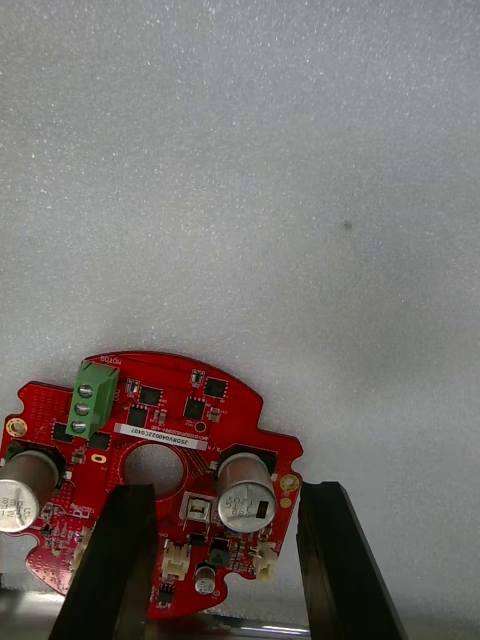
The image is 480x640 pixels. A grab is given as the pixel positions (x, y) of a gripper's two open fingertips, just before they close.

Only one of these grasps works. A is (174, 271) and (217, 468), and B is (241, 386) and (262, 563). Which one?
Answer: B

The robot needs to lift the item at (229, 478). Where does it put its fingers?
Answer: [[180, 488], [307, 471]]

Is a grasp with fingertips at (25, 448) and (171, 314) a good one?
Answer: No

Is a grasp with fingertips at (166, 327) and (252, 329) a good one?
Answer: No

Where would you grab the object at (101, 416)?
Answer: [[39, 390], [154, 394]]

